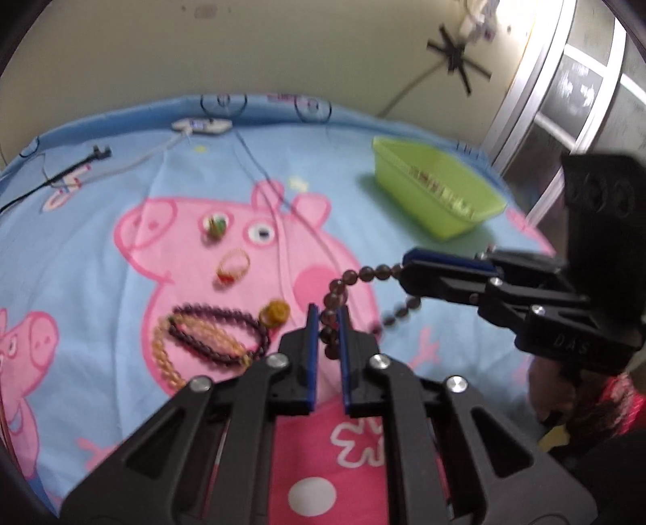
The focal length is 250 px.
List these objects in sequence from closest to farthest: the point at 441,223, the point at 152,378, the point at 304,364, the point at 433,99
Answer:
1. the point at 304,364
2. the point at 152,378
3. the point at 441,223
4. the point at 433,99

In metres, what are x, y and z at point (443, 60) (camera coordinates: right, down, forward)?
(0.257, -0.427, 0.372)

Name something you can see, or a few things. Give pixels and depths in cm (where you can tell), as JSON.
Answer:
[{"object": "green stone", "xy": [216, 227], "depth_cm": 19.2}, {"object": "red stone", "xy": [233, 267], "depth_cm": 18.2}, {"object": "green plastic tub", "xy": [436, 190]}, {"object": "dark purple bracelet", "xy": [218, 335]}, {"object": "blue cartoon-pig bedsheet", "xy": [101, 182]}]

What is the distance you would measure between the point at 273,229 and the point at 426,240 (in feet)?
0.550

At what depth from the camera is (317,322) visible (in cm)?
10.2

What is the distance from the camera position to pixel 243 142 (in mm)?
316

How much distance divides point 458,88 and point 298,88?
15.16 inches

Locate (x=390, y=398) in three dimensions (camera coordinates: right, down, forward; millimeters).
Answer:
(18, 41, 61)

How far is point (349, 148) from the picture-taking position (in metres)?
0.384

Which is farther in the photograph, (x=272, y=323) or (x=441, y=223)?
(x=441, y=223)

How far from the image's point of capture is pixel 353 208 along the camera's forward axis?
0.268 meters

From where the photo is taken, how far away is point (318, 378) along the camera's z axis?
14.4 cm

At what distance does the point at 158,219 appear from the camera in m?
0.191

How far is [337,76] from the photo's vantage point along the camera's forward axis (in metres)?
0.373

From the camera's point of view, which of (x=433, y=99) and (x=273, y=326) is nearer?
(x=273, y=326)

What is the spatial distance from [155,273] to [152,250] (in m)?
0.024

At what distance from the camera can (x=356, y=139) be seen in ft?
1.346

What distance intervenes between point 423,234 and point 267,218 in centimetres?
17.3
